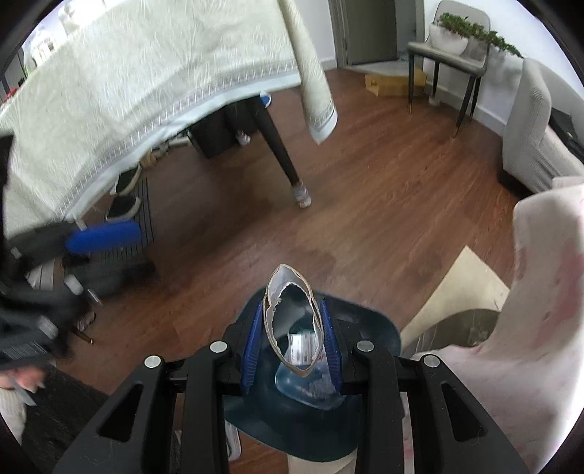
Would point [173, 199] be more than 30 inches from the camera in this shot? yes
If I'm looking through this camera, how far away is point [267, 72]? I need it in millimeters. Approximately 291 millimeters.
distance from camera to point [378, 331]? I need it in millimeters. 269 millimeters or so.
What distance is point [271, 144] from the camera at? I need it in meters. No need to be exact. It's roughly 0.54 meters from the lens.
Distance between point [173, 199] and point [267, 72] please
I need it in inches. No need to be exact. Roughly 31 inches in a straight line.
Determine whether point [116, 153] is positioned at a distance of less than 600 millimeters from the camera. yes
